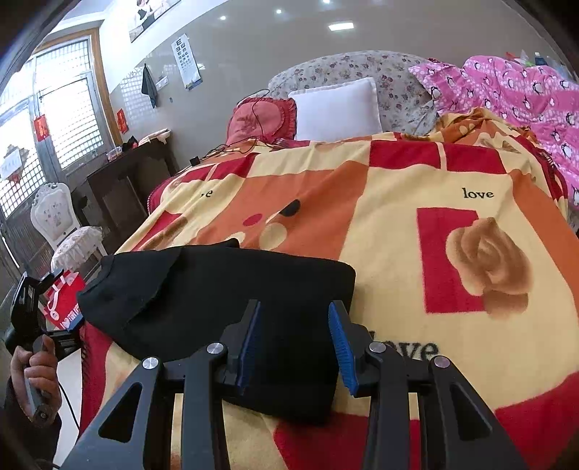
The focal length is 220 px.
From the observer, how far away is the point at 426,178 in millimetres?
279

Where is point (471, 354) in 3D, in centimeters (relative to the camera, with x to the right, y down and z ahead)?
(12.1, 7.2, 10.2)

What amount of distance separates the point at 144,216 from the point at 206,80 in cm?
172.4

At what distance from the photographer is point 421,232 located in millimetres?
213

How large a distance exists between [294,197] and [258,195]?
7.6 cm

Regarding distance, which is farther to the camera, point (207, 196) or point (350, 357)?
point (207, 196)

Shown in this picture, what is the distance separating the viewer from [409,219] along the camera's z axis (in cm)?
23.4

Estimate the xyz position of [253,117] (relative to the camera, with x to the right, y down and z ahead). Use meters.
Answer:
(-0.193, -0.613, 0.904)

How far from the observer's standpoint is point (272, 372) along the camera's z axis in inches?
4.86

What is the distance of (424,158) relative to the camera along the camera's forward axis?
0.297m

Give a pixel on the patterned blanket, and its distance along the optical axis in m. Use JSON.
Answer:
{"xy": [398, 217], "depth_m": 0.243}

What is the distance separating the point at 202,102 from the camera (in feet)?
4.387

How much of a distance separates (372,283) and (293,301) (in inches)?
2.83

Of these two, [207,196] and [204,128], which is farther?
[204,128]

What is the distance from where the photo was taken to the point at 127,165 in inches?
52.10

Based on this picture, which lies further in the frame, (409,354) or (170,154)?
(170,154)

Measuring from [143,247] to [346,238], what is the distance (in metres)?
0.347

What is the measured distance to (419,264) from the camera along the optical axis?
0.593ft
